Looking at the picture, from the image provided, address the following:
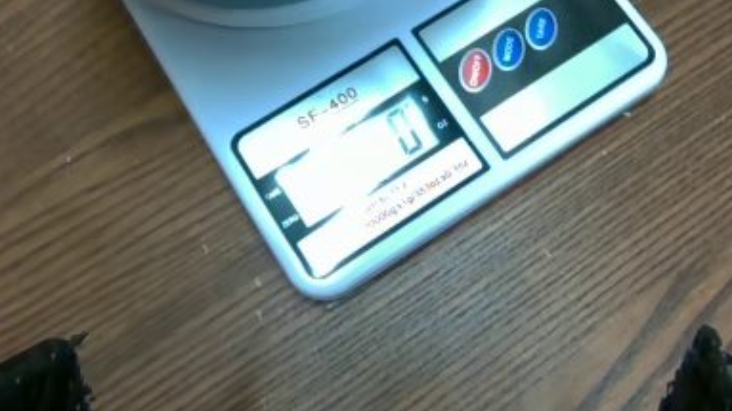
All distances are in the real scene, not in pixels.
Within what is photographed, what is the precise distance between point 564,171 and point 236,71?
120 mm

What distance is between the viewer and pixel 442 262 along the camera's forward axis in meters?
0.211

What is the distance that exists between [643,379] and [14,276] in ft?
0.700

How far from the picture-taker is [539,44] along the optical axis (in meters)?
0.211

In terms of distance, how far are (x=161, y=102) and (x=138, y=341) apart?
8.8 centimetres

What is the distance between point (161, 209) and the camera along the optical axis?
0.738 feet

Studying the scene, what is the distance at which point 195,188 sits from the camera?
0.226m

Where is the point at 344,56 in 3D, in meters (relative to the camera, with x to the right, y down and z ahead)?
(-0.007, -0.052, 0.212)

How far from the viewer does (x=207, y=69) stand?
215 millimetres

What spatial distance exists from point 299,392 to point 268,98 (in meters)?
0.097

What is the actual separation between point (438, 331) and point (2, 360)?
145 mm

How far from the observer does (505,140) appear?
8.09 inches

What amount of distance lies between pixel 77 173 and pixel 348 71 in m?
0.108

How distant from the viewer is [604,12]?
21.3 centimetres

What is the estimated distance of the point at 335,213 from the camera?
0.662ft

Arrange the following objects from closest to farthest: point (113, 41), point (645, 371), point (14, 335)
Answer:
1. point (645, 371)
2. point (14, 335)
3. point (113, 41)

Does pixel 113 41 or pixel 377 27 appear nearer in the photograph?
pixel 377 27

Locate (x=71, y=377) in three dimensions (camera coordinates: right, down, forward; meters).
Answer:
(-0.044, 0.026, 0.097)

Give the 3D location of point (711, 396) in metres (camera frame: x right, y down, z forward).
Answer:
(0.049, 0.027, 0.088)

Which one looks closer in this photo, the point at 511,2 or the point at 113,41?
the point at 511,2

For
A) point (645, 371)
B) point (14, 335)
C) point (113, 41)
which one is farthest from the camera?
point (113, 41)

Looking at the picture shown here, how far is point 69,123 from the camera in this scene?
23.8 cm

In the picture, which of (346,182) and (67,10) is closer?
(346,182)
